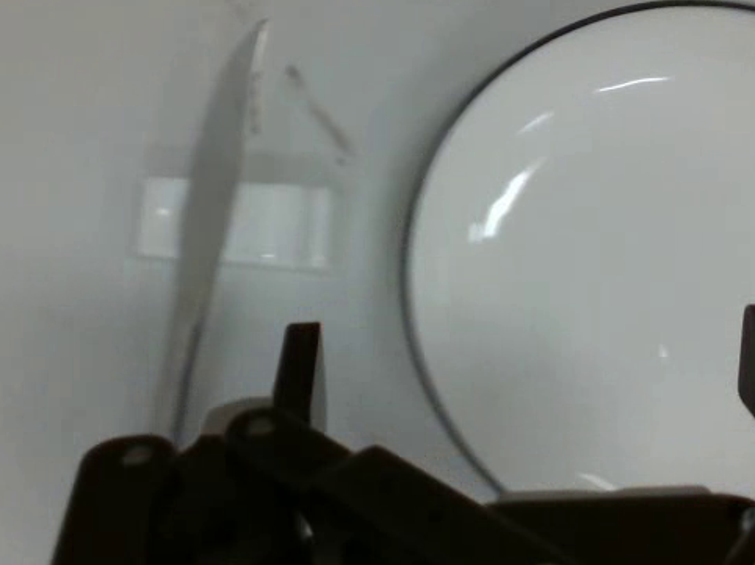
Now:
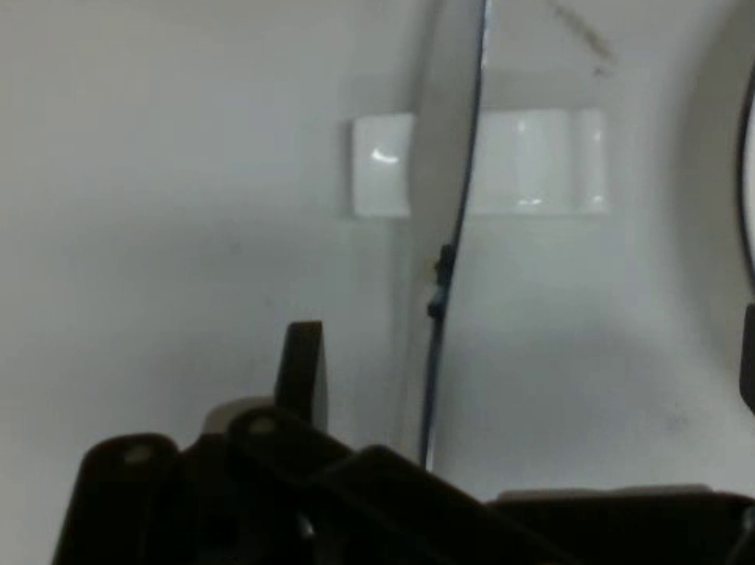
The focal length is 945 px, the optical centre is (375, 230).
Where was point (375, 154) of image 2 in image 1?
[158, 207]
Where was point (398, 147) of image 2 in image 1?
[175, 204]
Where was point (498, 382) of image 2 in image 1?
[236, 398]
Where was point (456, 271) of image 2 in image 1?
[211, 306]
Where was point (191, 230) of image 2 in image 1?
[9, 256]
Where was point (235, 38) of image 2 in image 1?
[65, 106]
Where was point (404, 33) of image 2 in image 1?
[196, 116]
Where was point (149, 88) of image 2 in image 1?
out of view
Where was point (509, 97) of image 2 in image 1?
[269, 174]
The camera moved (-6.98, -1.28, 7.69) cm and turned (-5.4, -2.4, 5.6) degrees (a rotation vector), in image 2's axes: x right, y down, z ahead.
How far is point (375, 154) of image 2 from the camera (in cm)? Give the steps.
Match in image 1: (158, 207)
Lens distortion: small
Without the rotation = (158, 207) rotated by (5.4, 2.4, -5.6) degrees = (193, 138)
Parallax in x = 193 - 375 = -182 px
Pixels from centre = 193 - 375 = -182 px
Depth = (focal length * move right - pixels from centre * move ahead) / parallax = (945 * (-6.98) - (-182) * 7.69) / (-182) = (-6596.1 - (-1399.58)) / (-182) = -5196.52 / (-182) = 28.6 cm
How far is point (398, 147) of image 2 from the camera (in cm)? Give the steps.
Match in image 1: (175, 204)
Lens distortion: small
Without the rotation = (175, 204) rotated by (5.4, 2.4, -5.6) degrees = (209, 133)
Parallax in x = 209 - 398 = -189 px
Pixels from centre = 209 - 375 = -166 px
Depth = (focal length * move right - pixels from centre * move ahead) / parallax = (945 * (-6.98) - (-166) * 7.69) / (-189) = (-6596.1 - (-1276.54)) / (-189) = -5319.56 / (-189) = 28.1 cm
